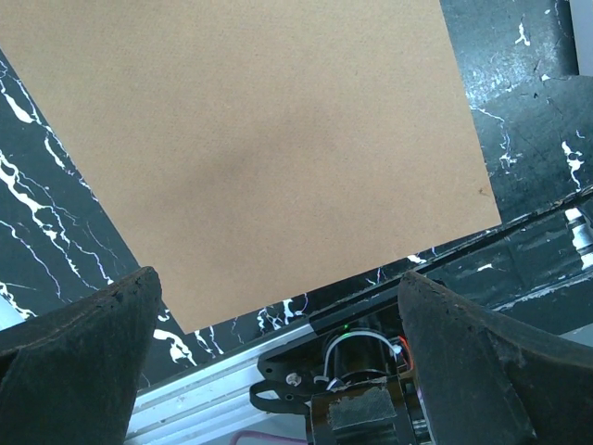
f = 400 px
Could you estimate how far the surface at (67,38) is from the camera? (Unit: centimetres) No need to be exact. 29 cm
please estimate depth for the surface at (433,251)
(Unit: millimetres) 349 mm
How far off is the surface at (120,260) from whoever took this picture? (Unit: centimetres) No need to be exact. 36 cm
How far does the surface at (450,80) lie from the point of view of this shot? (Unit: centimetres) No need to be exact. 29 cm
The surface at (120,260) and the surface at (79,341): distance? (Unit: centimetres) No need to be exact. 30 cm
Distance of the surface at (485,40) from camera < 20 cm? No
